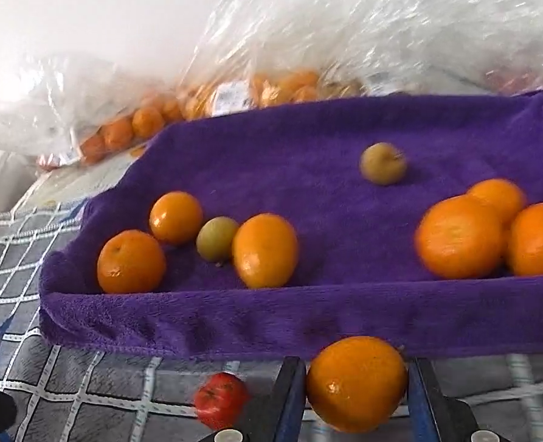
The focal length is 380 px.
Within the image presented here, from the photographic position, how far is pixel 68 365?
0.609 ft

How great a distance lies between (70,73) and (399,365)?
15.18 inches

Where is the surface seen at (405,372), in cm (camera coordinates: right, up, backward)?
(4.1, -4.7, -10.5)

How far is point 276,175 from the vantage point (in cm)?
27.6

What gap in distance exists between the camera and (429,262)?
6.22 inches

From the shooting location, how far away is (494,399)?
11.4 cm

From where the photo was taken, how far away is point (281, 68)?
37.0 centimetres

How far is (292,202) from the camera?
0.244 metres

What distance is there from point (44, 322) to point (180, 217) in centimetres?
11.0

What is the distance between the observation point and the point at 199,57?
1.326 feet

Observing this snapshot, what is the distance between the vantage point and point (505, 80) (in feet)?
0.921

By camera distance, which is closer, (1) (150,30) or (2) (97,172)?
(2) (97,172)

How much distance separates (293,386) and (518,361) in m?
0.101

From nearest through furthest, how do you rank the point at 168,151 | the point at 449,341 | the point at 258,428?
the point at 258,428, the point at 449,341, the point at 168,151

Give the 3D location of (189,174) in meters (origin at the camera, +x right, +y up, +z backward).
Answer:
(-0.067, 0.038, -0.299)

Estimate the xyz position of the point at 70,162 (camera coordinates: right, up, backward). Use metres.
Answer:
(-0.250, 0.077, -0.411)

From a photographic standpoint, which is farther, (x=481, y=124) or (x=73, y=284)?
(x=481, y=124)

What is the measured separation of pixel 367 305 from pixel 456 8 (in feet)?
0.917

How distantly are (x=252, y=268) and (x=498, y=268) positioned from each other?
0.117 m

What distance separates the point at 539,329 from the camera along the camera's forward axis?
0.380ft

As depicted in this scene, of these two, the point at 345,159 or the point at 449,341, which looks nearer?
the point at 449,341

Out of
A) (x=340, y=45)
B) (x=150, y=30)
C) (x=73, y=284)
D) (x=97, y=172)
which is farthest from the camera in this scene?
(x=150, y=30)

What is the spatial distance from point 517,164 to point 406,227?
110 millimetres
